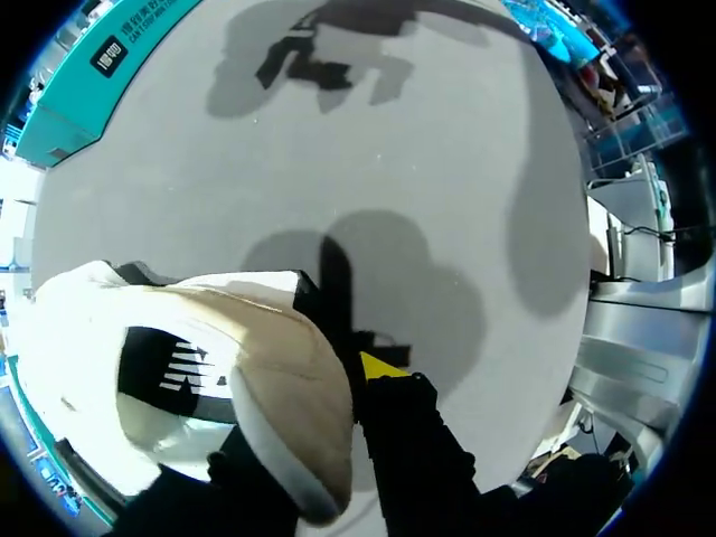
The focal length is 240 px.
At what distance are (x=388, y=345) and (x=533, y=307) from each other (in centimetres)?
13.1

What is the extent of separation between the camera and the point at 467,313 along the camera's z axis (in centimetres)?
15.3

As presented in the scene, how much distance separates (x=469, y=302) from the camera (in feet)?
0.503

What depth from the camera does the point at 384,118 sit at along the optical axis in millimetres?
152

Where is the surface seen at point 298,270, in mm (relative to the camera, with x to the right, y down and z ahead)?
(-33, 2, 149)

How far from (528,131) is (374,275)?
0.715 ft

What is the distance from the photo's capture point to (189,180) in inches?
5.77

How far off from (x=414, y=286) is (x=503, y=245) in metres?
0.082

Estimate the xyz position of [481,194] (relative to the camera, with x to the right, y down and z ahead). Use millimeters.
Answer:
(100, -56, 154)

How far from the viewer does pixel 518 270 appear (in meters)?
0.155

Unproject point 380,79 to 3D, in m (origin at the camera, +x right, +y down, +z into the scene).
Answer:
(0.026, -0.158, 0.152)

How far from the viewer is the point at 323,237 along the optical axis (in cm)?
15.0

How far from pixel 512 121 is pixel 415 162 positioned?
0.431ft

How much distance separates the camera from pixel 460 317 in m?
0.153

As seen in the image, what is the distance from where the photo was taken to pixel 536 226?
15.6 cm

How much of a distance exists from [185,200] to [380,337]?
17.8 cm

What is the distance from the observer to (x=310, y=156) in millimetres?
150

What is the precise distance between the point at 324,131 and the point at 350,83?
0.184ft
